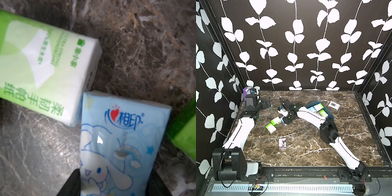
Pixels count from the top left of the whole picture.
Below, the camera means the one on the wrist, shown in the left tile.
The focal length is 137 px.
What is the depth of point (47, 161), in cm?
11.5
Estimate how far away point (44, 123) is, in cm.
11.3
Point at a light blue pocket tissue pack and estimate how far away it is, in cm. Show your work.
Position in the image: (122, 139)
Endpoints: (79, 150), (153, 164)
Apparent size = sqrt((153 - 79)**2 + (164 - 150)**2) = 75 px
Actual size ~ 4.2 cm
Distance from the camera = focal length * actual size / apparent size = 137 * 4.2 / 75 = 7.7 cm
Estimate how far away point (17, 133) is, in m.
0.116
